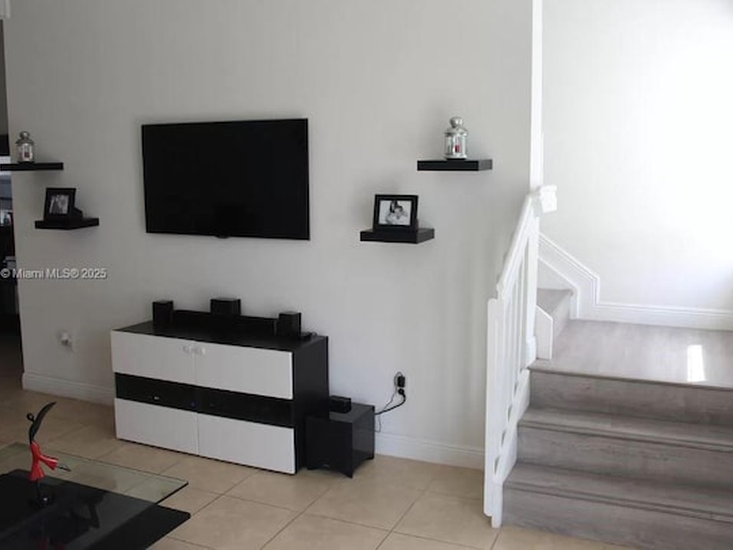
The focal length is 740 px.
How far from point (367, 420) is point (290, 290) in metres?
0.85

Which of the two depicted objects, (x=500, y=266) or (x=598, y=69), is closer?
(x=500, y=266)

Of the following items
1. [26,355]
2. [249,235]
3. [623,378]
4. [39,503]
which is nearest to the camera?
[39,503]

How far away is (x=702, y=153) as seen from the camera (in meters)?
4.58

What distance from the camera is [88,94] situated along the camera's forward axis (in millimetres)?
4608

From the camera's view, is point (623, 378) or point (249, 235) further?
point (249, 235)

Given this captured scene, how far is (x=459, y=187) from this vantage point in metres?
3.66

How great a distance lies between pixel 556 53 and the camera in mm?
4888

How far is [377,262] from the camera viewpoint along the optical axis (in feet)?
12.7

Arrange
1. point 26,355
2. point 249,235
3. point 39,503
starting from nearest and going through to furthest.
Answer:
point 39,503 < point 249,235 < point 26,355

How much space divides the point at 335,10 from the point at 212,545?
264 cm

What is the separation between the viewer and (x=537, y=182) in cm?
363

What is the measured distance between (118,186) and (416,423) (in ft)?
7.68

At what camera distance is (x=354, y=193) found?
12.8 feet

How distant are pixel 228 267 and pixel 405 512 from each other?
1776mm

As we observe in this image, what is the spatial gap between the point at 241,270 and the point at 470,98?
164 cm

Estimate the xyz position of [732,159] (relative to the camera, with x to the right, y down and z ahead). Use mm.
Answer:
(2247, -711, 4505)

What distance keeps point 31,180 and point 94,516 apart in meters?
2.92

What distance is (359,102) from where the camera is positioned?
3.81 meters

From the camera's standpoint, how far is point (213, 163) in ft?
13.8

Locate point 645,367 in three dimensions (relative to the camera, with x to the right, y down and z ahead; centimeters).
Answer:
(141, 47, 371)

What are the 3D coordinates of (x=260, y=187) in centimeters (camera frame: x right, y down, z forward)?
(-59, -48, 409)

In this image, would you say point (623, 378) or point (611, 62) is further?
point (611, 62)
